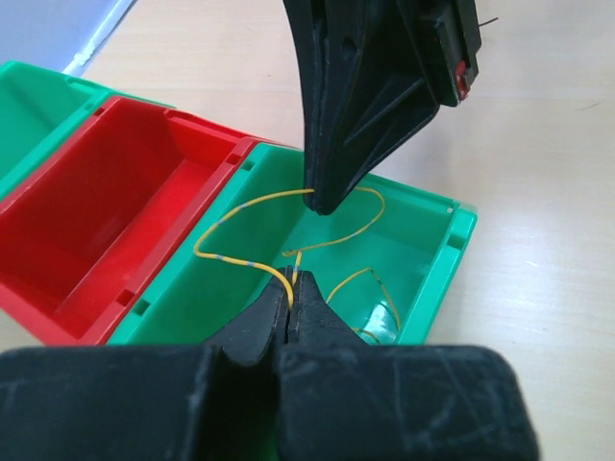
Does the surface at 414,99 sit beyond the 350 mm mark from the camera? Write 1 for yes and 0 for no.
0

The surface at 198,287 or the surface at 312,230, farther from camera?
The surface at 312,230.

Estimate how far the surface at 356,145 lies from the surface at 312,230 in the physical scene. (in millimeters)
95 mm.

Compute the depth of the surface at 356,145 in camera coordinates. (in millimeters)
179 mm.

Find the distance between the surface at 88,333 and the camera. (in millimeters)
160 mm.

Report the point-to-point distance between the surface at 235,61 and the surface at 88,333. (in millimeters)
311 mm.

distance from camera to the surface at 458,198 (millimeters)?
262 mm.

